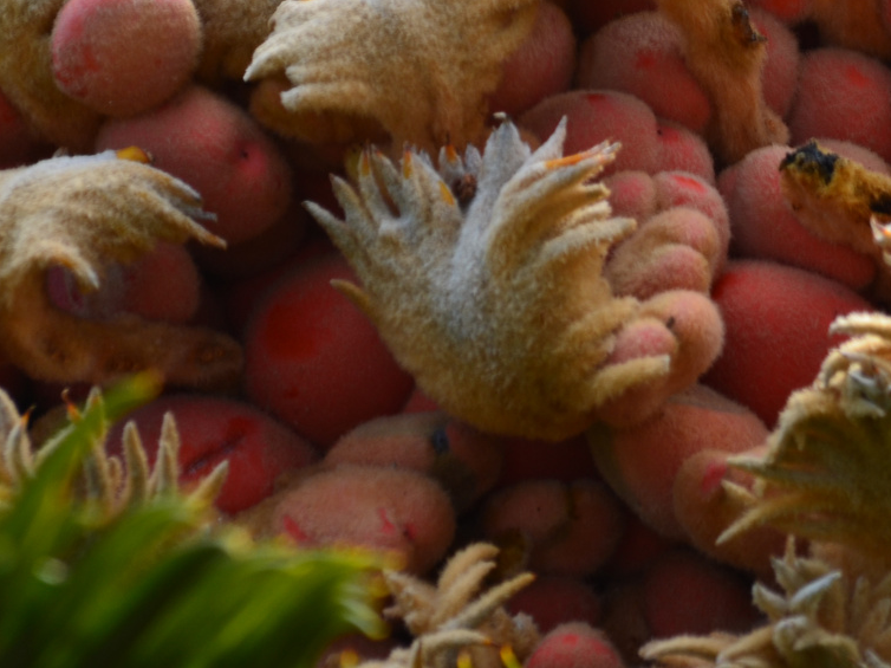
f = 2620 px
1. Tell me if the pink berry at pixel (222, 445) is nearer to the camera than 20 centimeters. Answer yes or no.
no
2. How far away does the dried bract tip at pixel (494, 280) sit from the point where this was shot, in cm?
Approximately 39.8 centimeters.
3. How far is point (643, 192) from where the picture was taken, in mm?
Its depth is about 421 millimeters.
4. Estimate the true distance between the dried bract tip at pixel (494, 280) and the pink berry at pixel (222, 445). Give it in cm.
Estimated: 5.5 centimeters.
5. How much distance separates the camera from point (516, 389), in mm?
401 millimeters, roughly.
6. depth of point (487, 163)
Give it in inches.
Its depth is about 16.0 inches.
